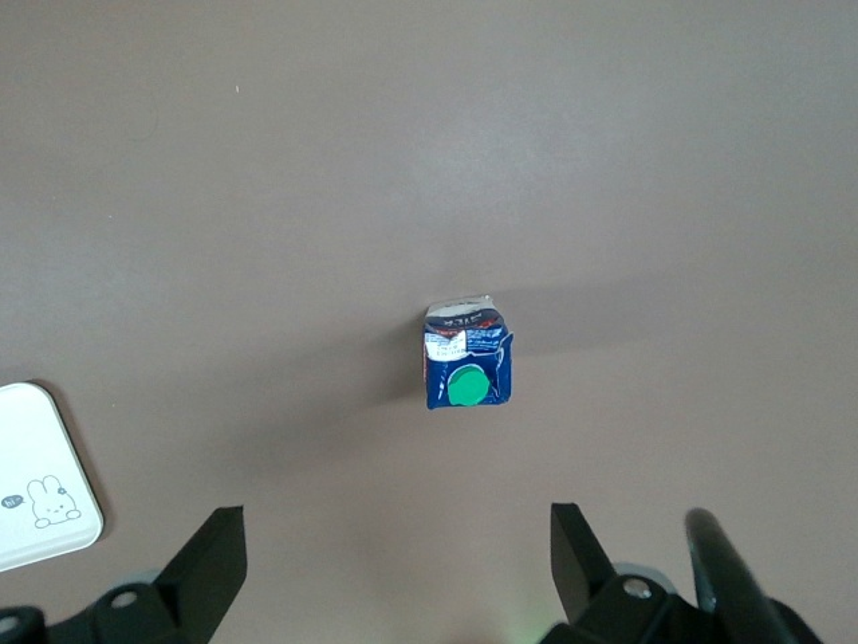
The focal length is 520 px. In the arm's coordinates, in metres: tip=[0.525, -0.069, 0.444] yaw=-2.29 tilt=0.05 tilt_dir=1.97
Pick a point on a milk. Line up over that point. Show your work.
Milk: at (465, 357)
Where the gripper would land: (421, 348)
Gap right in the image ≈ 0.034 m
Gap up in the image ≈ -0.006 m
Image right, in the arm's axes = (cos(yaw), sin(yaw)) = (cos(-2.29), sin(-2.29)) = (-0.659, -0.752)
Image up, in the arm's axes = (-sin(yaw), cos(yaw)) = (0.752, -0.659)
Move = gap right · image right + gap up · image up = 0.034 · (-0.659, -0.752) + (-0.006) · (0.752, -0.659) = (-0.027, -0.022) m
Goal = tip + move = (0.525, -0.069) + (-0.027, -0.022) = (0.498, -0.091) m
Length of the move = √((-0.027)² + (-0.022)²) = 0.035 m
Lined up before moving (within 0.02 m)? 0.035 ≥ 0.02, so no
